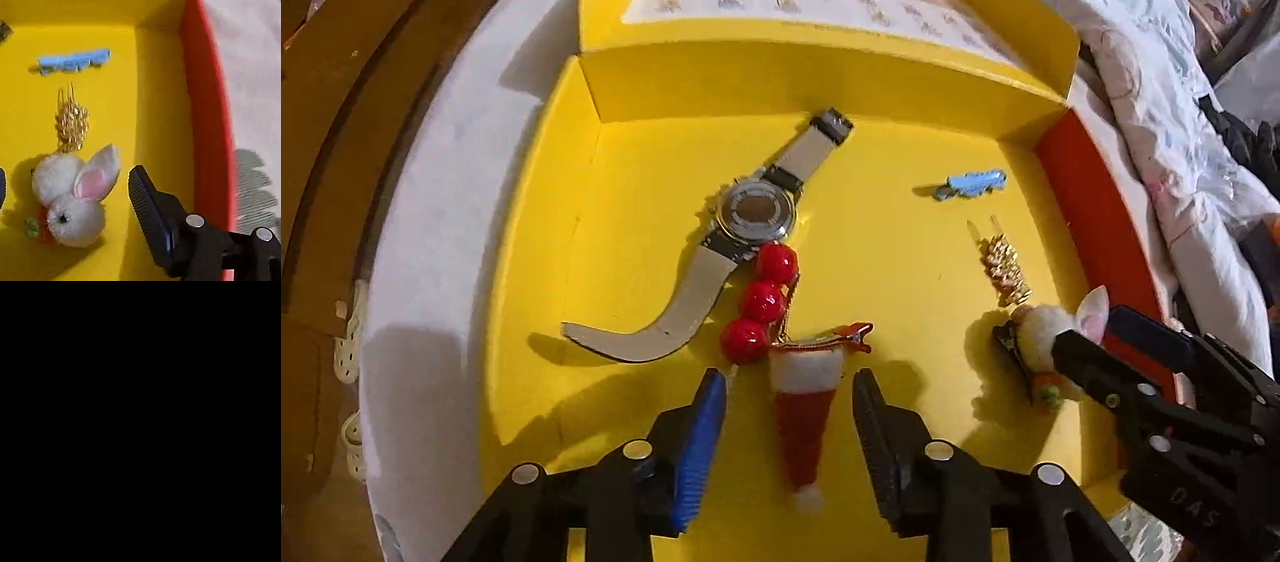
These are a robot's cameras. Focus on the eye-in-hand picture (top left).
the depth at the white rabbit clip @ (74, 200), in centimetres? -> roughly 12.0cm
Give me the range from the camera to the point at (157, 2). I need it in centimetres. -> roughly 19.7cm
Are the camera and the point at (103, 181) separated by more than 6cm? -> yes
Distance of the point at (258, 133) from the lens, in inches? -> roughly 7.7in
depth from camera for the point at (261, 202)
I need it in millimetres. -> roughly 176mm
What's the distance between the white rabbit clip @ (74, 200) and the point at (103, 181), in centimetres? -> roughly 1.7cm
